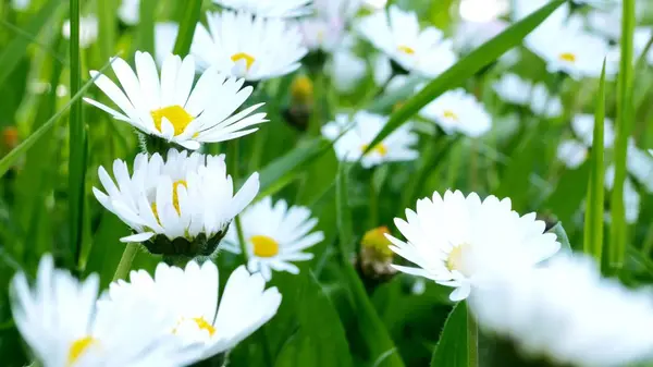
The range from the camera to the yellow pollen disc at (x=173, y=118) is 17 centimetres.
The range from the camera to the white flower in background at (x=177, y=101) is 17 centimetres.
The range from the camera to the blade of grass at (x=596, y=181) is 19 centimetres.
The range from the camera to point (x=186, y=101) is 17 centimetres.
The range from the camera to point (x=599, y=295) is 12 centimetres.
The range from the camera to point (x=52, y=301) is 12 centimetres.
